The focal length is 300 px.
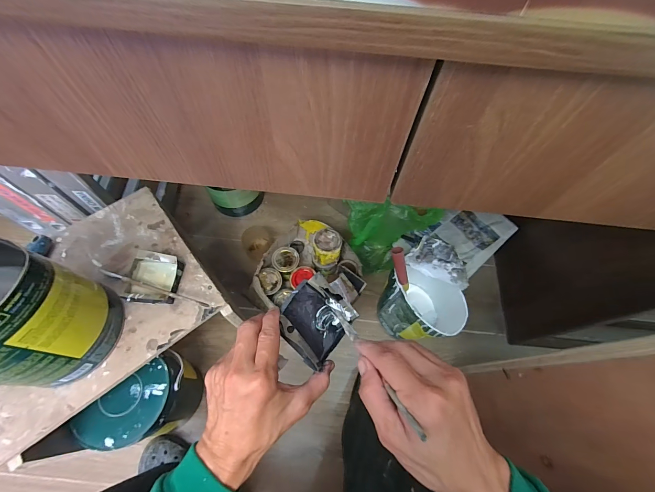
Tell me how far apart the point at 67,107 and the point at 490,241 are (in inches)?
33.90

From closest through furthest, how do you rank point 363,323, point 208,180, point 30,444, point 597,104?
point 597,104
point 208,180
point 30,444
point 363,323

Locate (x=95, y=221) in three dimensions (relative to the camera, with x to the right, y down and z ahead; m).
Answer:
(-0.429, -0.046, 0.558)

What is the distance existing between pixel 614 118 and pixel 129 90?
0.318 metres

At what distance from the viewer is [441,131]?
21.3cm

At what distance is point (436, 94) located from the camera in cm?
18.9

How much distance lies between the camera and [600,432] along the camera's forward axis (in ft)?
1.158

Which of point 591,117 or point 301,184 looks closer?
point 591,117

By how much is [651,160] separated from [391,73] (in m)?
0.203

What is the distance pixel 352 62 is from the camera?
0.575 ft

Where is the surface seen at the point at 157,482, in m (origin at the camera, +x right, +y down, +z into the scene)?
(-0.151, 0.211, 0.269)

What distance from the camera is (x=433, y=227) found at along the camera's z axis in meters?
0.823

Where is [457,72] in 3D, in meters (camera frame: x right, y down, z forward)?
(0.075, -0.100, 0.175)

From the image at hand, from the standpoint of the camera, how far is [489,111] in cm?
19.5

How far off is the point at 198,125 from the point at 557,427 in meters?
0.571

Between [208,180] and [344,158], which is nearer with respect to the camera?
[344,158]

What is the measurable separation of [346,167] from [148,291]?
0.425 metres

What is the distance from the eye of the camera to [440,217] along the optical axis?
83.1cm

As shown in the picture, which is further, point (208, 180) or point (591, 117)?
point (208, 180)

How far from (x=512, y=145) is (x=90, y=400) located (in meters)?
0.604

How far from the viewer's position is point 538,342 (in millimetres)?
721

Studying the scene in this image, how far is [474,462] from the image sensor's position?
221 mm

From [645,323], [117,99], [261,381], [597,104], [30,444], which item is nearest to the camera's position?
[597,104]
